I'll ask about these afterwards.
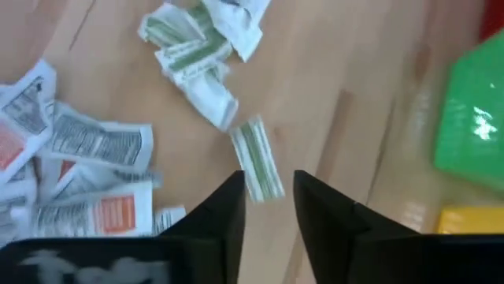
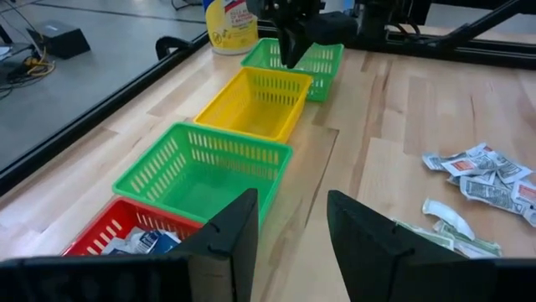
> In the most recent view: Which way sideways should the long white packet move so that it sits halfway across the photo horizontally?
left
